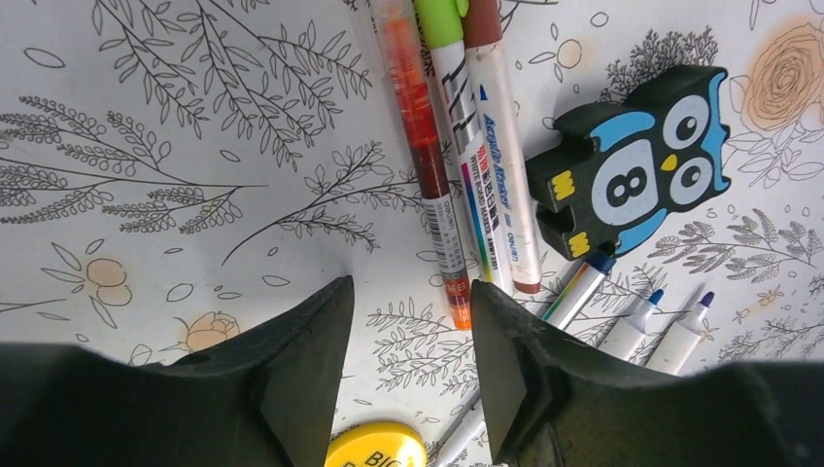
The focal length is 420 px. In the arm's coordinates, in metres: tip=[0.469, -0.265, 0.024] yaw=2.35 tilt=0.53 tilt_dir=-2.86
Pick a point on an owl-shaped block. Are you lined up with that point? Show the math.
Owl-shaped block: at (631, 170)
Where the gripper would land: (402, 279)
Offset right in the image ≈ 0.074 m
Offset up in the image ≈ 0.042 m
Image right, in the arm's axes = (cos(yaw), sin(yaw)) = (cos(2.35), sin(2.35)) = (-0.703, 0.711)
Image up, in the arm's axes = (-sin(yaw), cos(yaw)) = (-0.711, -0.703)
Move = offset right * image right + offset up * image up = 0.074 * (-0.703, 0.711) + 0.042 * (-0.711, -0.703) = (-0.082, 0.023) m
Goal = tip + move = (0.469, -0.265) + (-0.082, 0.023) = (0.387, -0.242) m
Distance to move = sqrt((-0.082)^2 + 0.023^2) = 0.085 m
Lined up (within 0.02 m)? 0.085 >= 0.02, so no
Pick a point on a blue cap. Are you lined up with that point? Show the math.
Blue cap: at (599, 260)
Where the gripper would land: (402, 279)
Offset right in the image ≈ 0.078 m
Offset up in the image ≈ 0.003 m
Image right, in the arm's axes = (cos(yaw), sin(yaw)) = (cos(2.35), sin(2.35)) = (-0.703, 0.711)
Image up, in the arm's axes = (-sin(yaw), cos(yaw)) = (-0.711, -0.703)
Move = offset right * image right + offset up * image up = 0.078 * (-0.703, 0.711) + 0.003 * (-0.711, -0.703) = (-0.057, 0.053) m
Goal = tip + move = (0.469, -0.265) + (-0.057, 0.053) = (0.412, -0.212) m
Distance to move = sqrt((-0.057)^2 + 0.053^2) = 0.078 m
Lined up (within 0.02 m)? 0.078 >= 0.02, so no
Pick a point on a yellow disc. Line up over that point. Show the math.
Yellow disc: at (379, 445)
Where the gripper would land: (402, 279)
Offset right in the image ≈ -0.012 m
Offset up in the image ≈ -0.081 m
Image right, in the arm's axes = (cos(yaw), sin(yaw)) = (cos(2.35), sin(2.35)) = (-0.703, 0.711)
Image up, in the arm's axes = (-sin(yaw), cos(yaw)) = (-0.711, -0.703)
Move = offset right * image right + offset up * image up = -0.012 * (-0.703, 0.711) + (-0.081) * (-0.711, -0.703) = (0.066, 0.048) m
Goal = tip + move = (0.469, -0.265) + (0.066, 0.048) = (0.535, -0.217) m
Distance to move = sqrt(0.066^2 + 0.048^2) = 0.082 m
Lined up before moving (within 0.02 m)? 0.082 >= 0.02, so no
